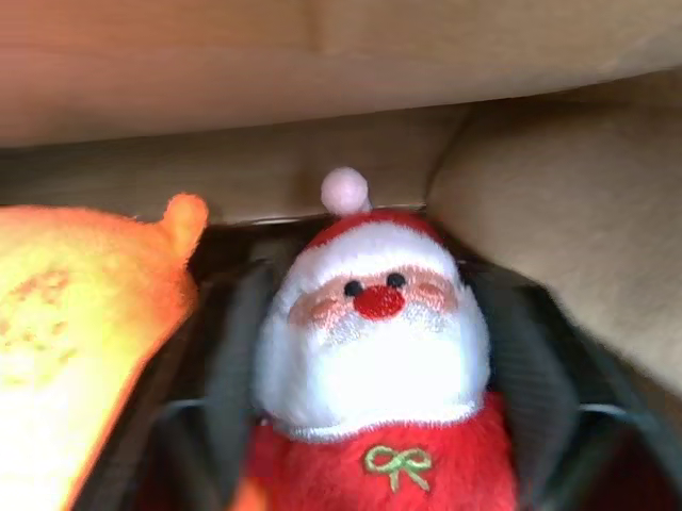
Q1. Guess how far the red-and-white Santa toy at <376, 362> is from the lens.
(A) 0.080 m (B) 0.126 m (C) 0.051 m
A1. (A) 0.080 m

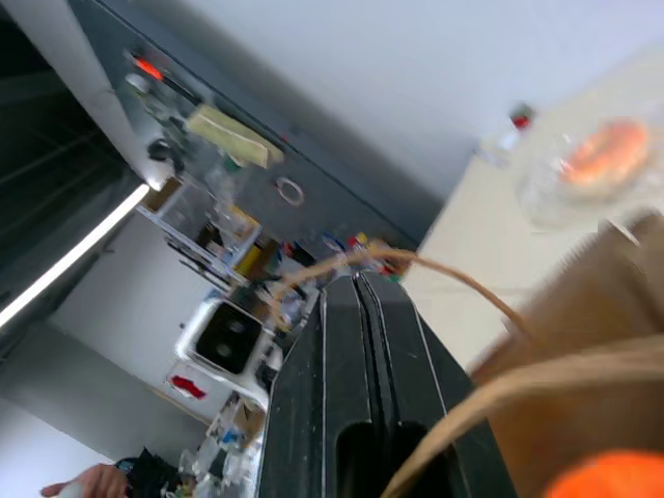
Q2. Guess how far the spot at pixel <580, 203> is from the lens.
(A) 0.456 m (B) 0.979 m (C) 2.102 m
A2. (A) 0.456 m

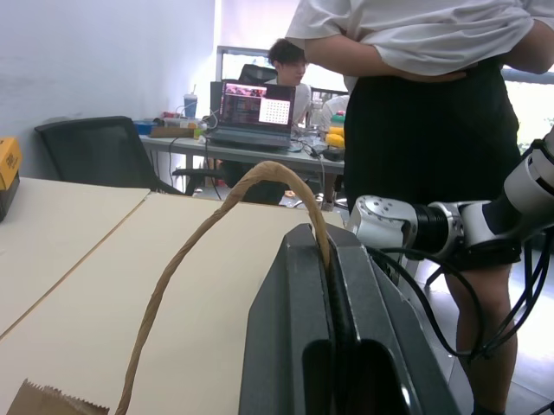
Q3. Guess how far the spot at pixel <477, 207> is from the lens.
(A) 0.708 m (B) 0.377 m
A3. (B) 0.377 m

